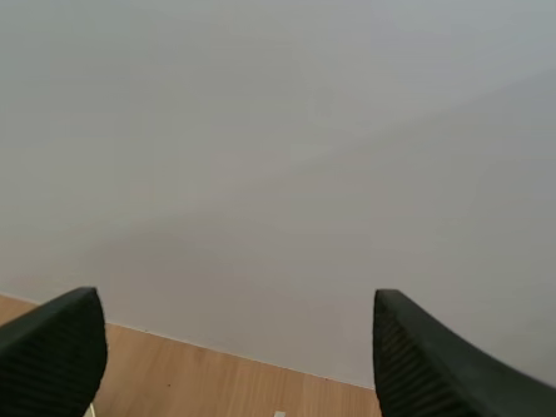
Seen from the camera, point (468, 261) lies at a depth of 45.7 centimeters.
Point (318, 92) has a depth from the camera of 38.8 centimeters.
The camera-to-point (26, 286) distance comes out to 61.8 centimeters.
